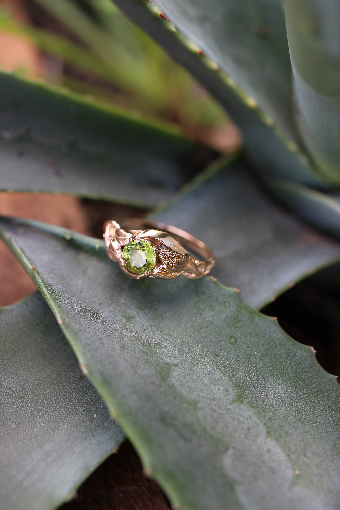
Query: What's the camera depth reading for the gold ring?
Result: I'd say 96 millimetres.
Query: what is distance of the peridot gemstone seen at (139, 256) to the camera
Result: Estimated at 93 millimetres.
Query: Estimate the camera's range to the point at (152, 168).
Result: 129 millimetres from the camera.
